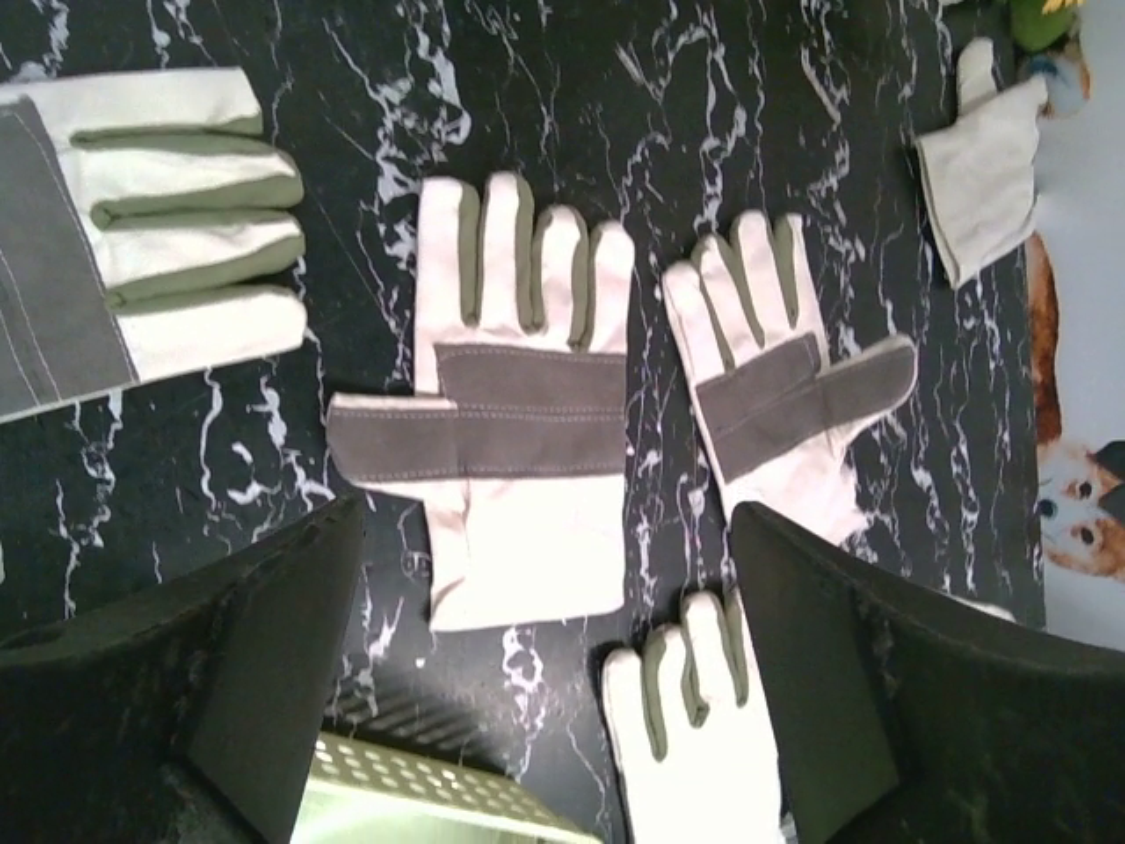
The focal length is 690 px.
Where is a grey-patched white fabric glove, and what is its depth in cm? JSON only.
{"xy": [978, 176], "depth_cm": 60.2}
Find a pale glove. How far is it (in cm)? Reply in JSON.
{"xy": [779, 412], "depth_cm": 50.2}
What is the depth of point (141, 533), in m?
0.323
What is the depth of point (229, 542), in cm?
34.0
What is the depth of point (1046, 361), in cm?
71.1
